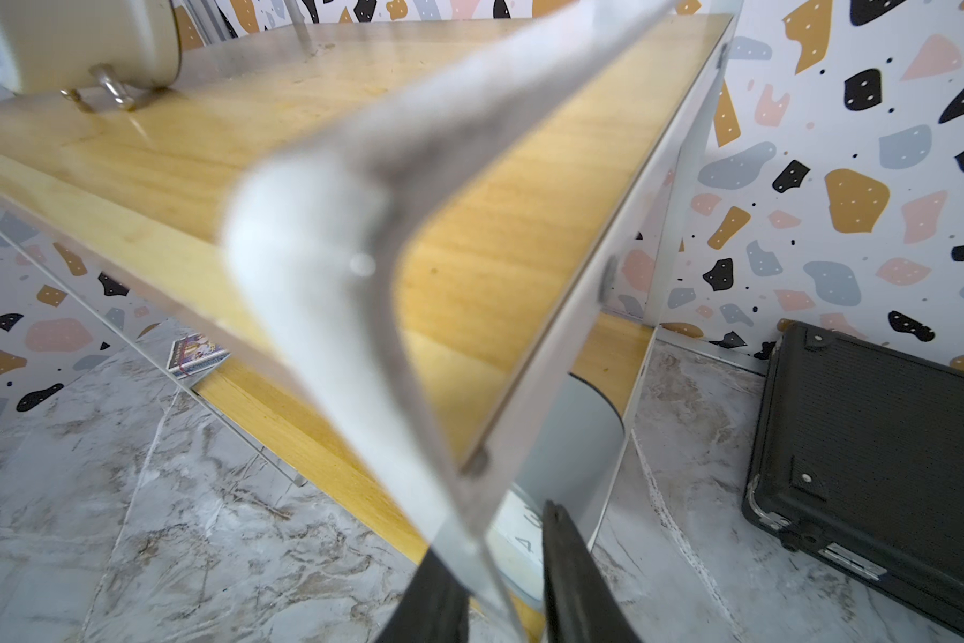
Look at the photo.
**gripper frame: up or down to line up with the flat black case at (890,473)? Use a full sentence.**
In the end effector's frame, the vertical direction toward the flat black case at (890,473) is down.

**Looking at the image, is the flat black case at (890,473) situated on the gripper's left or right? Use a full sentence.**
Relative to my fingers, the flat black case at (890,473) is on my right.

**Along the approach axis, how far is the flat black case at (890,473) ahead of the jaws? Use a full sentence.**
In the pointing direction, the distance still to close between the jaws and the flat black case at (890,473) is 14.1 centimetres.

